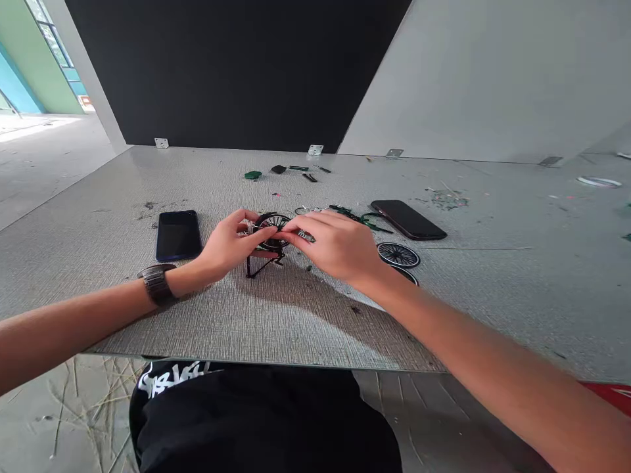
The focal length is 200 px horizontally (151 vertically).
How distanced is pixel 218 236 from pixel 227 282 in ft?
0.321

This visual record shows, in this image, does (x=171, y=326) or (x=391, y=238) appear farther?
(x=391, y=238)

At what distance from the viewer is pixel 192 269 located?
0.651 feet

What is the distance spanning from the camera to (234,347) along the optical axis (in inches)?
8.47

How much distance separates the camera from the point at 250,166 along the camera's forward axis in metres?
0.602

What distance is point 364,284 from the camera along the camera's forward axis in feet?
0.865

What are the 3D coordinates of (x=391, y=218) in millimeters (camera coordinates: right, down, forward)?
(144, -50, 512)

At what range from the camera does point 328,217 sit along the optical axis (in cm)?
26.4

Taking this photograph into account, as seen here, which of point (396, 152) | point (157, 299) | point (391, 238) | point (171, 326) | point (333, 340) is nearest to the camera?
point (157, 299)

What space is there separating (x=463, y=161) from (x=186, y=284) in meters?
1.112

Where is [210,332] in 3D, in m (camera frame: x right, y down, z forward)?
(-0.116, 0.151, 0.216)

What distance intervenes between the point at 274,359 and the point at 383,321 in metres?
0.153

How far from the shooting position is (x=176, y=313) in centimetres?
21.5

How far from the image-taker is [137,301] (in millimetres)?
167

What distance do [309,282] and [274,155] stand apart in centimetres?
64.8

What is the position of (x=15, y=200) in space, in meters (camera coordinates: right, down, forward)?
(-2.247, -0.371, 0.858)

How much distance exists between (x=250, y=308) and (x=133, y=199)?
40.2 centimetres

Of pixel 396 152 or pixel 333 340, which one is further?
pixel 396 152

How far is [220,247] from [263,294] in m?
0.113

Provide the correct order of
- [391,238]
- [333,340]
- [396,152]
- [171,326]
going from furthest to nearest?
1. [396,152]
2. [391,238]
3. [333,340]
4. [171,326]

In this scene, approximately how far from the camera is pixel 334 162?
2.511 ft

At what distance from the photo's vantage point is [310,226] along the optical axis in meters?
0.249

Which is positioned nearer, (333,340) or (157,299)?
(157,299)
